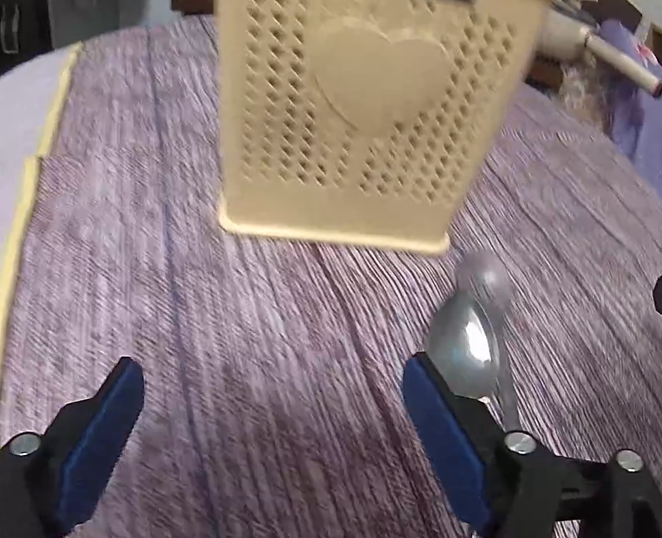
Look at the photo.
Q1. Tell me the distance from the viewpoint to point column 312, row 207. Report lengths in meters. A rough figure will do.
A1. Close to 0.21 meters.

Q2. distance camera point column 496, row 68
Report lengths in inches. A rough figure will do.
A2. Estimated at 6 inches.

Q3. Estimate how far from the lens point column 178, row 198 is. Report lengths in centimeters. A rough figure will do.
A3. I'd estimate 23 centimeters.

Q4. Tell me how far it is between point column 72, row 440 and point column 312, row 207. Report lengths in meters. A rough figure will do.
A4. Estimated: 0.16 meters.

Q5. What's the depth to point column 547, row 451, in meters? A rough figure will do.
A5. I'd say 0.07 meters.

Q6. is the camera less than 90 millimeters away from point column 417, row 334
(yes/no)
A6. no

